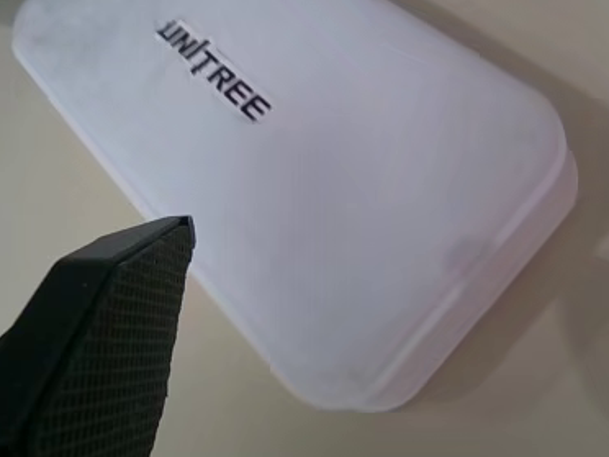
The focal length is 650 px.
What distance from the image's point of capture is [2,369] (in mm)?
63

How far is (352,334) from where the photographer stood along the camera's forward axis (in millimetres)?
137

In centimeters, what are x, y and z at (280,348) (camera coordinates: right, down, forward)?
(-0.5, 2.6, 14.3)

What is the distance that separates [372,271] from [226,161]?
5.2 centimetres

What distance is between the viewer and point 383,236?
0.454 ft

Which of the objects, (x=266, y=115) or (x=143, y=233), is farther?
(x=266, y=115)

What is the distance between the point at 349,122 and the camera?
15.1cm

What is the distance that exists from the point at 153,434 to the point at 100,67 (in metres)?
0.145

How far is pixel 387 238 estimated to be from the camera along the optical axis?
0.453ft

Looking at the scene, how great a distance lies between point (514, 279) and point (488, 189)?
3.0 cm

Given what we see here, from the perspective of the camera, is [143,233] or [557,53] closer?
[143,233]

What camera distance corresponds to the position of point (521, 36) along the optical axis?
0.525 ft

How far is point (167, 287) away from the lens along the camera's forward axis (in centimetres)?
9.4

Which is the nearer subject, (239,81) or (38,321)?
(38,321)

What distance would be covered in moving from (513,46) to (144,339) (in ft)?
0.404

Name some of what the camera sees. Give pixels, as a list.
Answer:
- box (292,194)

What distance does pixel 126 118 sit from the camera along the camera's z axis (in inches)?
7.53

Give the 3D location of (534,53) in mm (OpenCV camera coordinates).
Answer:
(59, -45, 157)
